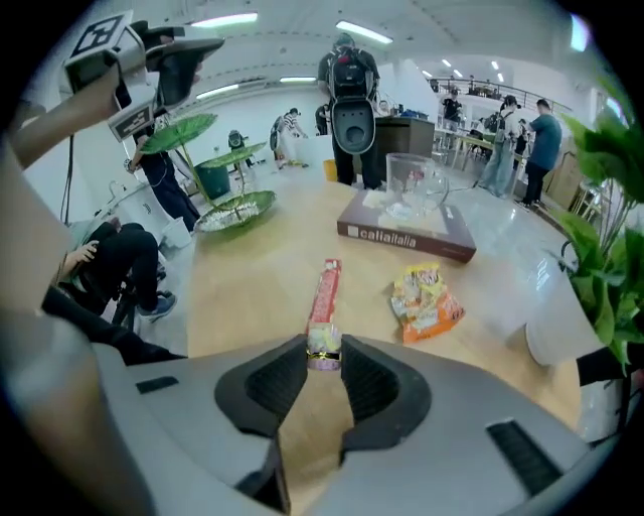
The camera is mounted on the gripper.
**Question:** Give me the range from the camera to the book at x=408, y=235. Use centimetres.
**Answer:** It's roughly 23.1 centimetres from the lens.

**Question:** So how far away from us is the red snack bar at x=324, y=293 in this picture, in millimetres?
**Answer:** Roughly 187 millimetres.

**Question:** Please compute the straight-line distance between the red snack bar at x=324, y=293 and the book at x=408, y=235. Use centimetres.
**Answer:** Somewhere around 16.6 centimetres.

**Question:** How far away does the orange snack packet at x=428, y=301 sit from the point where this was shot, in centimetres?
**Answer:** About 14.7 centimetres from the camera.

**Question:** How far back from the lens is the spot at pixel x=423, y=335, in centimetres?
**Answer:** I'd estimate 12.9 centimetres.

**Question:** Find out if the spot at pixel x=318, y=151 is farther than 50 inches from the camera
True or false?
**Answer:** True.

